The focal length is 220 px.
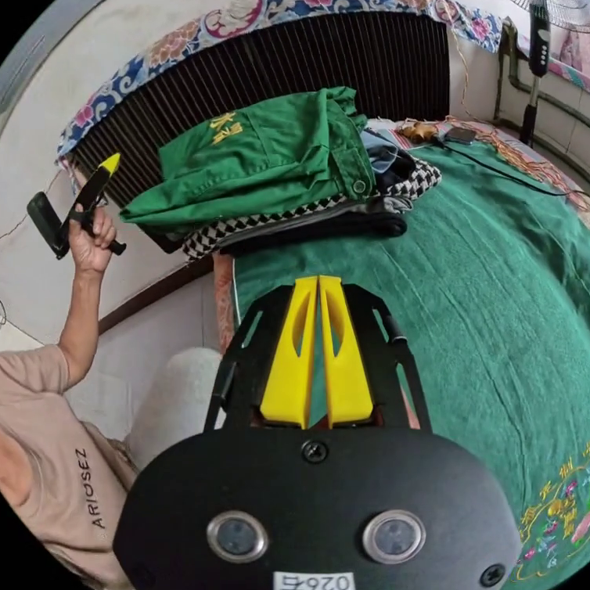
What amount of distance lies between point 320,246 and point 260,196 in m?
0.174

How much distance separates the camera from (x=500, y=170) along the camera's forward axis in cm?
38.3

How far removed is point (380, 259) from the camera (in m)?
0.420

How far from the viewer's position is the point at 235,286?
0.499 metres

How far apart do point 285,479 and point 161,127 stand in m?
0.982

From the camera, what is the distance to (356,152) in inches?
12.70

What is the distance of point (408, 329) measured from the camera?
0.325m

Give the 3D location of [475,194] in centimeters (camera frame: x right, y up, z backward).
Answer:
(47.4, 26.8, -41.8)

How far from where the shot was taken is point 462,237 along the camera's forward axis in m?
0.375

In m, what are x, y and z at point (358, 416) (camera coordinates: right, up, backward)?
(0.018, -0.037, -0.059)

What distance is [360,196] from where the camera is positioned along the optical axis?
14.47 inches

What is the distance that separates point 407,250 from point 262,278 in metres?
0.317

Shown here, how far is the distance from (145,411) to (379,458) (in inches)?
19.18

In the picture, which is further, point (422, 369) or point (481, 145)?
point (481, 145)

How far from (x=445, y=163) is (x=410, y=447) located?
2.467 feet

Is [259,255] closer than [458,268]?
No

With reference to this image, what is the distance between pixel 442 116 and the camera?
671 millimetres

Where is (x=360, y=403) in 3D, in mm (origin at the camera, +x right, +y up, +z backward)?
(19, -34, -61)

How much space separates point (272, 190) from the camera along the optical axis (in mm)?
368

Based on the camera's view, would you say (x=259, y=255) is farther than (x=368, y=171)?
Yes

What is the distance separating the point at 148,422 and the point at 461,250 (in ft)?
2.346
